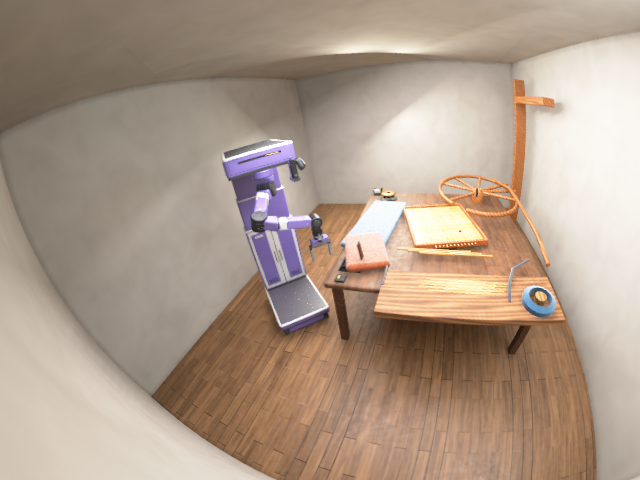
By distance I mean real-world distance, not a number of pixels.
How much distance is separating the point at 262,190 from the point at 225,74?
74.82 inches

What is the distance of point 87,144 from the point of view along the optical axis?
119.6 centimetres

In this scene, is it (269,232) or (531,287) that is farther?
(269,232)

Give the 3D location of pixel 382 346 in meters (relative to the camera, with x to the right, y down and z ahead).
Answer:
(0.559, 0.953, 2.009)

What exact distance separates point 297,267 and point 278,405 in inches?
57.95

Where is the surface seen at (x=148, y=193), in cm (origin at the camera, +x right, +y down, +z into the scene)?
(-155.5, -42.2, 182.4)

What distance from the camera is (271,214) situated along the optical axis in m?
2.35

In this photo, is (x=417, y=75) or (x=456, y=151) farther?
(x=456, y=151)

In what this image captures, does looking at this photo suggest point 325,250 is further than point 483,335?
Yes

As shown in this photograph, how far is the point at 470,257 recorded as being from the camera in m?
1.71

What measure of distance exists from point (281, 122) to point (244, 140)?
1055 mm

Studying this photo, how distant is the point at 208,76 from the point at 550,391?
4.52 metres

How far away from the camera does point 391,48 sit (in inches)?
90.68

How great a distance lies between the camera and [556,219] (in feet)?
6.38

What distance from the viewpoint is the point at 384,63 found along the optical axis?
3.30m

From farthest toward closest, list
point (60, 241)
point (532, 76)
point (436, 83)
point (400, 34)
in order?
point (436, 83)
point (532, 76)
point (400, 34)
point (60, 241)

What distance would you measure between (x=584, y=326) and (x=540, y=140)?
7.808 feet

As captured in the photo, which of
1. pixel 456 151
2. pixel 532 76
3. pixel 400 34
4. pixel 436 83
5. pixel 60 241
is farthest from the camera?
pixel 456 151

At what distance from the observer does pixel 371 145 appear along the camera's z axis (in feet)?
13.78

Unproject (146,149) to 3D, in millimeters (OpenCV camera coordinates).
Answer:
(-1575, -821, 1736)

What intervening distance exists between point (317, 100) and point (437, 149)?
7.748 feet

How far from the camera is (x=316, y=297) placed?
2.47 meters

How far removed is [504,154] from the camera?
3275 millimetres
